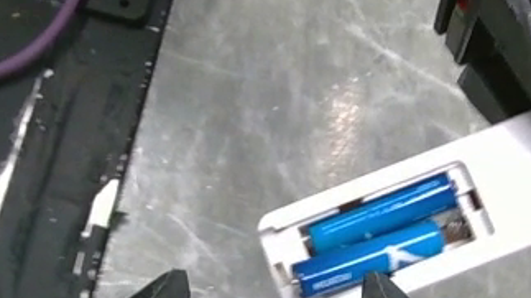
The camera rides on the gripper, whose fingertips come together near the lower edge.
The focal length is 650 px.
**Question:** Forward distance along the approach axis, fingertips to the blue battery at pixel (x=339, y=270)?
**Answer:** 0.021 metres

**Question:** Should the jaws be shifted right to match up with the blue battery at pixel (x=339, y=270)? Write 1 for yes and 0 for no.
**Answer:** 1

